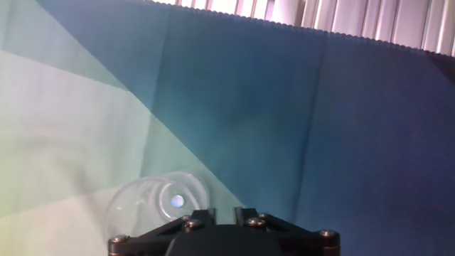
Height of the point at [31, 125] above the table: 0mm
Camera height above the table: 410mm
